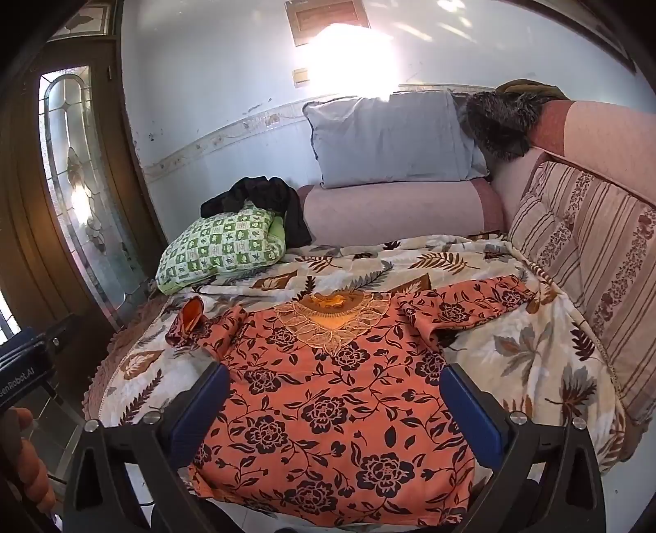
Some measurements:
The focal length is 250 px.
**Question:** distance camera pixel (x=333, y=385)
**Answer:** 16.8 inches

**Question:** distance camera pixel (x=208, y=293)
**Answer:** 30.4 inches

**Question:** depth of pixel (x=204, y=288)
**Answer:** 30.9 inches

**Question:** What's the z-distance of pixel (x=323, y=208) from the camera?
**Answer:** 33.1 inches

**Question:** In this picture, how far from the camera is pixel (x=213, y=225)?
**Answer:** 31.2 inches

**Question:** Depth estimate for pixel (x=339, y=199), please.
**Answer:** 33.2 inches

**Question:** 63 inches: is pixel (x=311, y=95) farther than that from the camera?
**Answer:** no

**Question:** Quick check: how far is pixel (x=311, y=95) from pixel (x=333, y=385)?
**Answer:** 41.4 inches

